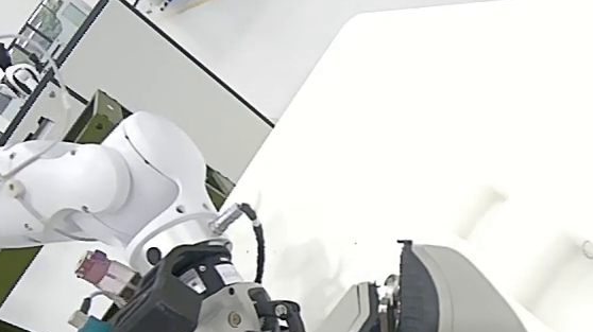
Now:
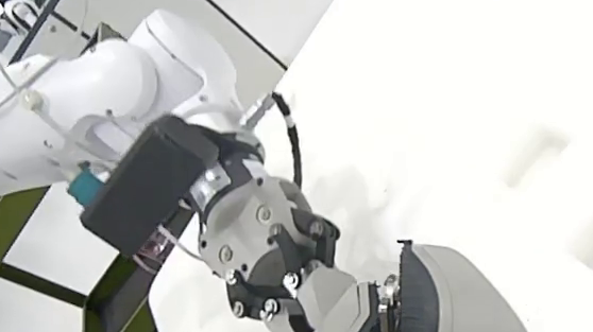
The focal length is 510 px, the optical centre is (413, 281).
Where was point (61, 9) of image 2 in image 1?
[60, 75]
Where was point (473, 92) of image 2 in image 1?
[433, 153]
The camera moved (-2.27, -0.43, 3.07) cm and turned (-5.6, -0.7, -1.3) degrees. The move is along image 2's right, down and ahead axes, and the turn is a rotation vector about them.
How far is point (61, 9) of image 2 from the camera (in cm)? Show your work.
Same point in image 1: (60, 75)
Lens distortion: too large to triangulate
Depth ≈ 144.3 cm
